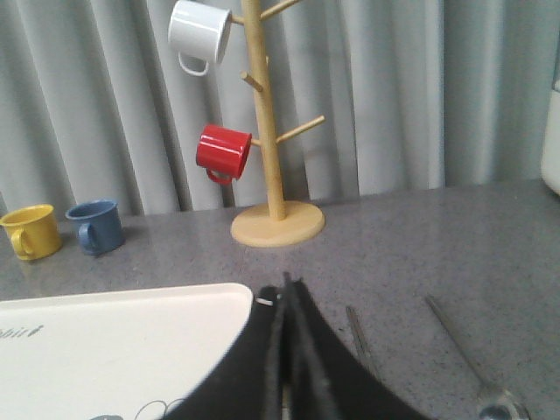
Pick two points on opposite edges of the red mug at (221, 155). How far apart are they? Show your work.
True size ≈ 7.1 cm
Edge pixels: (197, 149), (245, 161)
Size in pixels = √((245 - 197)² + (161 - 149)²) = 49 px
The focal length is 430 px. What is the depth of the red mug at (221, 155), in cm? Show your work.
Depth = focal length · true size / size in pixels = 430 · 7.1 / 49 = 62.3 cm
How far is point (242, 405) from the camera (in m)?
0.06
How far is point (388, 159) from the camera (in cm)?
74.2
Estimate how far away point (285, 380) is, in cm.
9.3
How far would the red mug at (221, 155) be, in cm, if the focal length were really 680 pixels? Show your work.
Depth = focal length · true size / size in pixels = 680 · 7.1 / 49 = 98.5 cm
